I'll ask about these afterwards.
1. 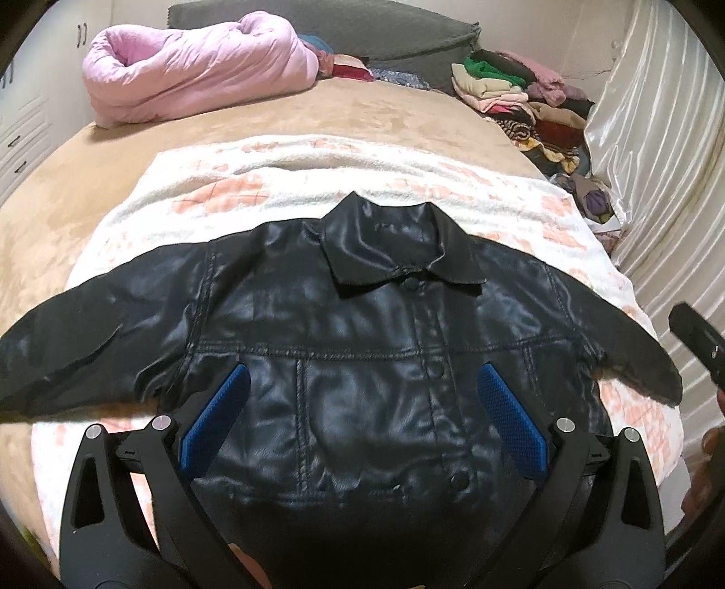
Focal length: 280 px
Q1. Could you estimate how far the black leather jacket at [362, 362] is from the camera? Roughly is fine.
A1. 244mm

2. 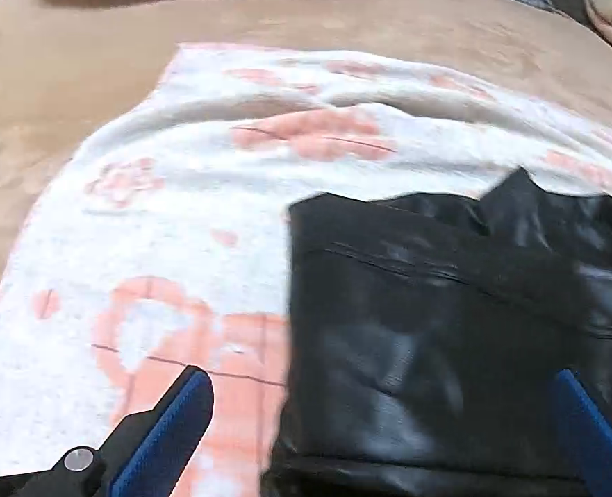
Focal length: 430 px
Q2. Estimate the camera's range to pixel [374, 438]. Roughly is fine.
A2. 177mm

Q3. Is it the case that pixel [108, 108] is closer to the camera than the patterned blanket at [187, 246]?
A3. no

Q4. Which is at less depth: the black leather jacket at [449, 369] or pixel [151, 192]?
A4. the black leather jacket at [449, 369]

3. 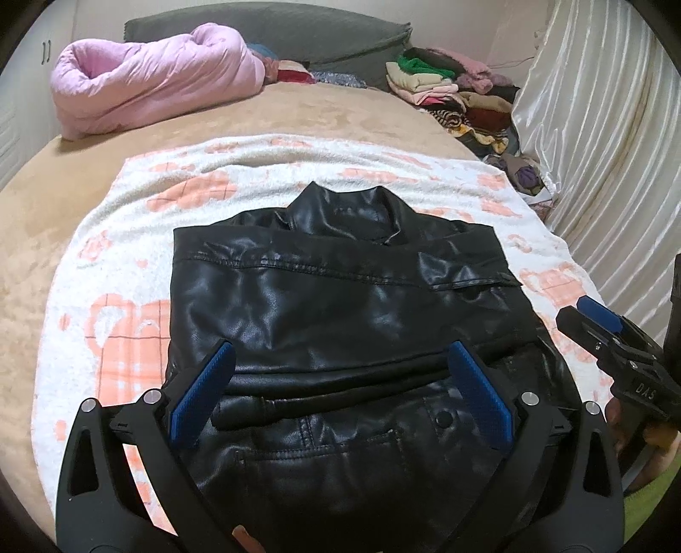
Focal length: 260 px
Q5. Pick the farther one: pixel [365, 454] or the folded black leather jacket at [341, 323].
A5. the folded black leather jacket at [341, 323]

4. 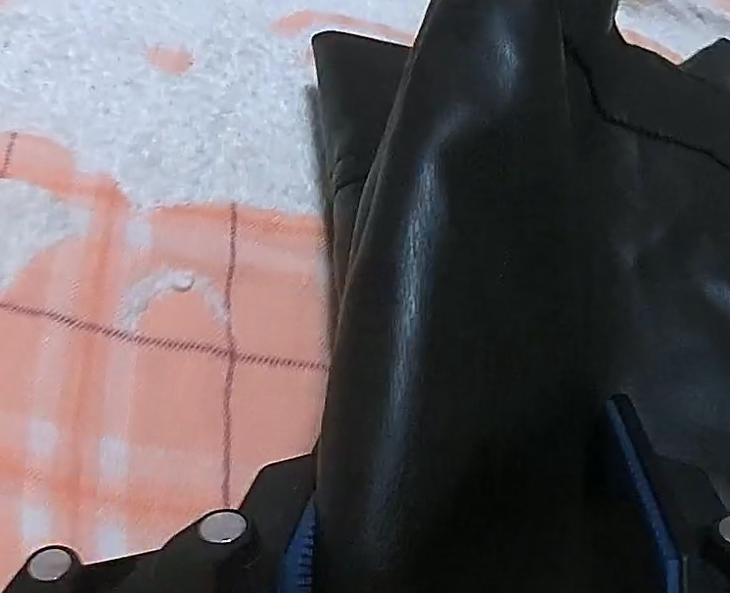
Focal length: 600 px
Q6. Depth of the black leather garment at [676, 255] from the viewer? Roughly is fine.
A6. 172mm

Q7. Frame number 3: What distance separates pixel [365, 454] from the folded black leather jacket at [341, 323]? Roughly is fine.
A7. 116mm

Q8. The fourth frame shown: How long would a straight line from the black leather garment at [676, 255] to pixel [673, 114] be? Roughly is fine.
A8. 66mm

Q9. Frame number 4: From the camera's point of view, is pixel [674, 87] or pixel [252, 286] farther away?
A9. pixel [674, 87]

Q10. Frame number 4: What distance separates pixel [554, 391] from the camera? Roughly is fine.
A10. 108mm

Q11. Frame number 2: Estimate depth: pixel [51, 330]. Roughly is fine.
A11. 232mm

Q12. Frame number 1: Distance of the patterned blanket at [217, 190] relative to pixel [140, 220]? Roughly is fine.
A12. 129mm

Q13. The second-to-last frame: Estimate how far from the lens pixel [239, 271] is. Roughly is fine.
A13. 236mm

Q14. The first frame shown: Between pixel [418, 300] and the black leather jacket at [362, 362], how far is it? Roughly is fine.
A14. 97mm

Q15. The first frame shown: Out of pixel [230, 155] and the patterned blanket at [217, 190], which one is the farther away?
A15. pixel [230, 155]

